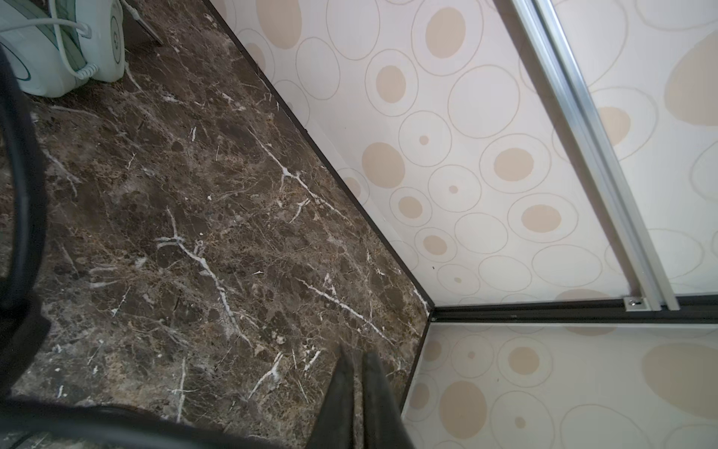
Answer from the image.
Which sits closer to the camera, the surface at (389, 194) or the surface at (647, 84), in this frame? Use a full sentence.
The surface at (389, 194) and the surface at (647, 84) differ in depth, and the closer of them is the surface at (647, 84).
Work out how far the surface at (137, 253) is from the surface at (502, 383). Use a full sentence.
The distance separating the surface at (137, 253) and the surface at (502, 383) is roughly 26.3 inches.
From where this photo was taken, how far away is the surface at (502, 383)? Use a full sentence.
In camera coordinates, the surface at (502, 383) has a depth of 20.1 inches.
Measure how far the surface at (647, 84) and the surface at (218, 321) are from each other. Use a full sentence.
The estimated distance from the surface at (218, 321) to the surface at (647, 84) is 24.7 inches.
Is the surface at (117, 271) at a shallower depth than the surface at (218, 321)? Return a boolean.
true
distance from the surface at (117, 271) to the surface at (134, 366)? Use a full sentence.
Between the surface at (117, 271) and the surface at (134, 366), the distance is 4.3 inches.
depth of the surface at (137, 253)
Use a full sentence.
The camera sees the surface at (137, 253) at a depth of 12.9 inches.
